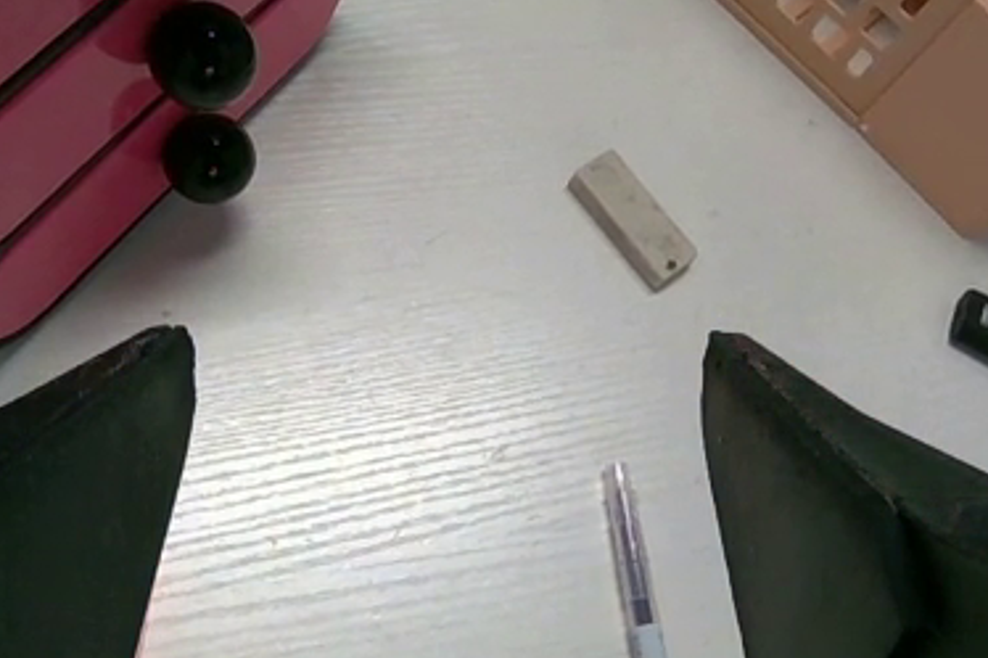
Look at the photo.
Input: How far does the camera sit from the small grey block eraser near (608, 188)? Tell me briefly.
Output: 15.7 inches.
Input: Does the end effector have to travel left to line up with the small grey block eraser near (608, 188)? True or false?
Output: False
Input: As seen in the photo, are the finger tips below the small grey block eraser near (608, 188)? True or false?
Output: True.
